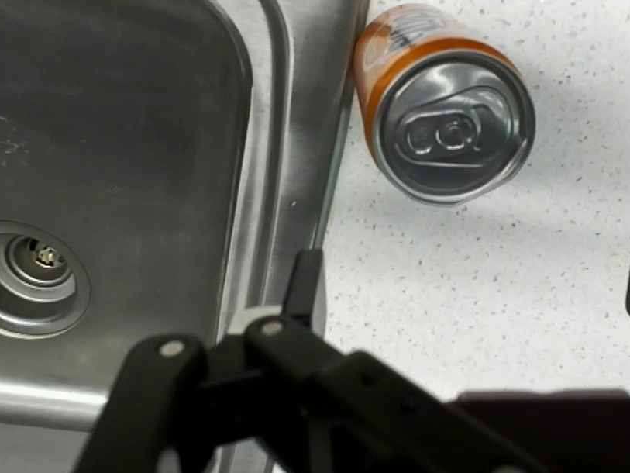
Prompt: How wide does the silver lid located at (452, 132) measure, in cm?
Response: 5.2cm

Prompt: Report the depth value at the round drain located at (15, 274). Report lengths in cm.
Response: 49.5cm

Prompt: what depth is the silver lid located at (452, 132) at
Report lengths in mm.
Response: 186mm

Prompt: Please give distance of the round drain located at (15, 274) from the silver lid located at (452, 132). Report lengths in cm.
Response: 46.3cm

